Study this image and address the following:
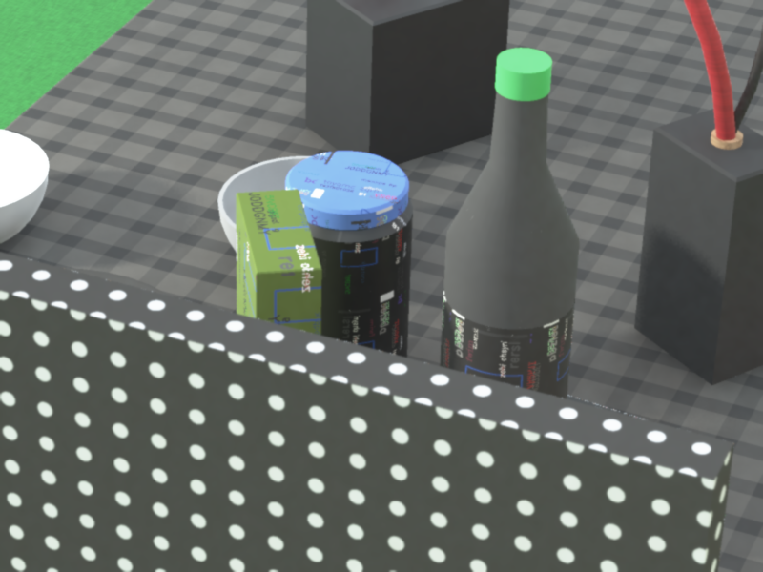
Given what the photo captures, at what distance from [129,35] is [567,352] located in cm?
70.5

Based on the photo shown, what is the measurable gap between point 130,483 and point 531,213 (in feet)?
2.067

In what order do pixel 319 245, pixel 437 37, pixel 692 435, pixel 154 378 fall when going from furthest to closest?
1. pixel 437 37
2. pixel 319 245
3. pixel 154 378
4. pixel 692 435

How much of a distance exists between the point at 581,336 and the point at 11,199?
42.2 centimetres

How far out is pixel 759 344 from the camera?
1.658 metres

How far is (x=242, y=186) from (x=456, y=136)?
21.0 centimetres

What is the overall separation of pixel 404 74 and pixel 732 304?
0.347m

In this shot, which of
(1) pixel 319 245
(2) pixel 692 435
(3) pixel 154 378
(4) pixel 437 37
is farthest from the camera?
(4) pixel 437 37

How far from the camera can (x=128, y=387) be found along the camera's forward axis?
786 millimetres

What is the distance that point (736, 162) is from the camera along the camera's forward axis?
1583 mm

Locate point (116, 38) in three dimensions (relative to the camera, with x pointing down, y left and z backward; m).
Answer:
(-0.200, 0.214, -2.044)

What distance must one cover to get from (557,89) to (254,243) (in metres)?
0.584

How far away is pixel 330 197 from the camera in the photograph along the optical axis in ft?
5.091

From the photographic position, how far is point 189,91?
197.1 centimetres

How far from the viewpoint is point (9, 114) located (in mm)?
3389

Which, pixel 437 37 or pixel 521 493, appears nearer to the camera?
pixel 521 493

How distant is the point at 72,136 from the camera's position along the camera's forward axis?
1.906m

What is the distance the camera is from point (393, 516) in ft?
2.522

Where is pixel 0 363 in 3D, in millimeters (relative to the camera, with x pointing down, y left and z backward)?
(25, 121, -803)

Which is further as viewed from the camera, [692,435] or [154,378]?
[154,378]

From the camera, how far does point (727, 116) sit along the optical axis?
1582mm

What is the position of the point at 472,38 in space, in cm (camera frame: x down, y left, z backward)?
(-18.3, -6.7, -186.6)
